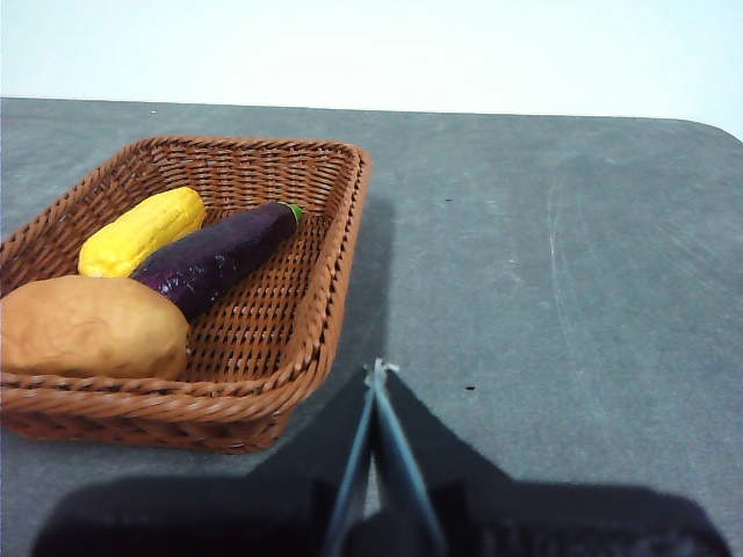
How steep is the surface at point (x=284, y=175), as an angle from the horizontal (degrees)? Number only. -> 74
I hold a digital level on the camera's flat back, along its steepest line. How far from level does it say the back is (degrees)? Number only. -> 56
